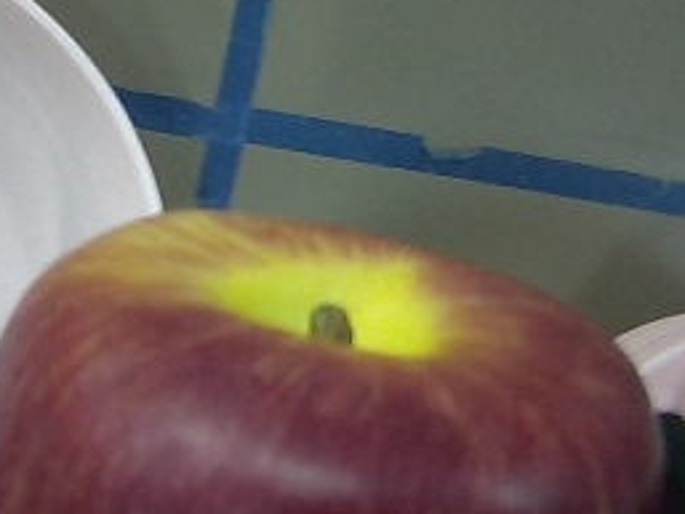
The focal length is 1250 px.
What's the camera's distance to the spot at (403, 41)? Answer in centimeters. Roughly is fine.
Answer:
I'd say 33 centimeters.
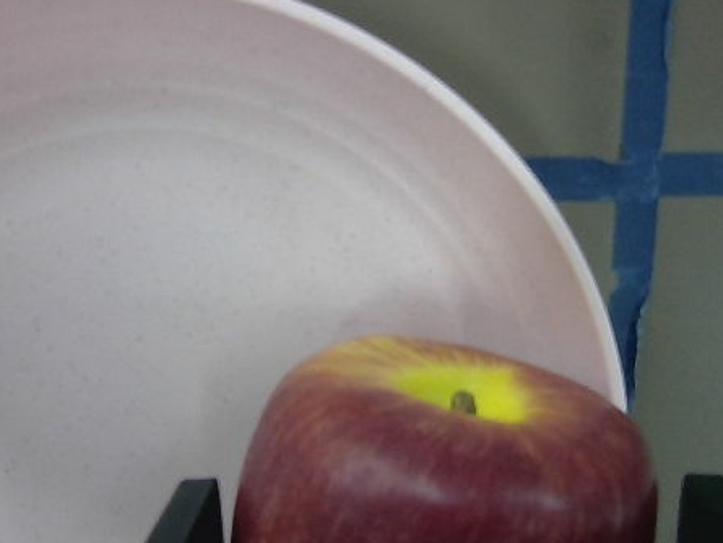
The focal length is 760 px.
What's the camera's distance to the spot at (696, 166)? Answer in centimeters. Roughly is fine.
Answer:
I'd say 17 centimeters.
